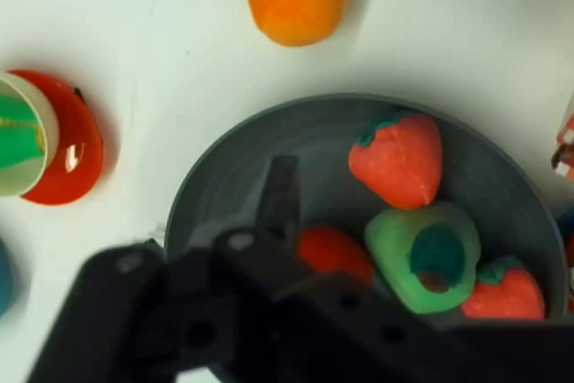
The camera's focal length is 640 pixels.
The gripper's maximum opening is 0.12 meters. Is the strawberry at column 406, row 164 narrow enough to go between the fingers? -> yes
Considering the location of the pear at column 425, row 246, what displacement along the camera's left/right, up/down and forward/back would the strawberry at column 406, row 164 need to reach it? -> right 0.009 meters / down 0.041 meters / back 0.013 meters
